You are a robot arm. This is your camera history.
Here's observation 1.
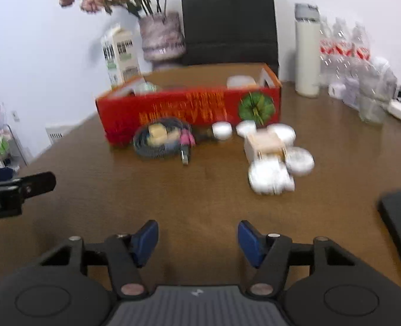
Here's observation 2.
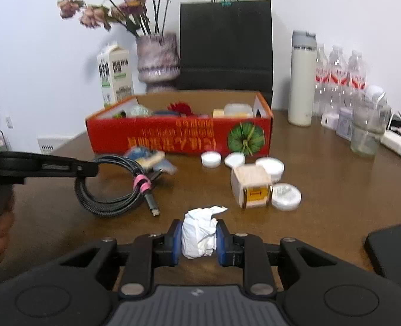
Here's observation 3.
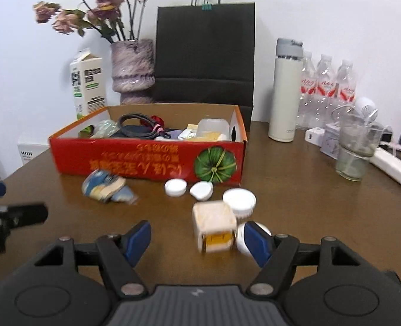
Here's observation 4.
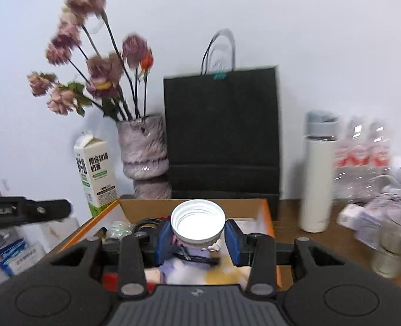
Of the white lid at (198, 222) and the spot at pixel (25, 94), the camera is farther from the spot at pixel (25, 94).
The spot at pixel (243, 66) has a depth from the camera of 489 millimeters.
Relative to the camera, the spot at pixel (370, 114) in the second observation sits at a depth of 310 millimeters.
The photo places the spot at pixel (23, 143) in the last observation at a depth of 848 millimeters.
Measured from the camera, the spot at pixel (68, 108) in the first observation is 942 millimeters away.
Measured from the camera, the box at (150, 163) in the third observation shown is 304 millimeters away.
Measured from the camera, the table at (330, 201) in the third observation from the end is 239 millimeters away.
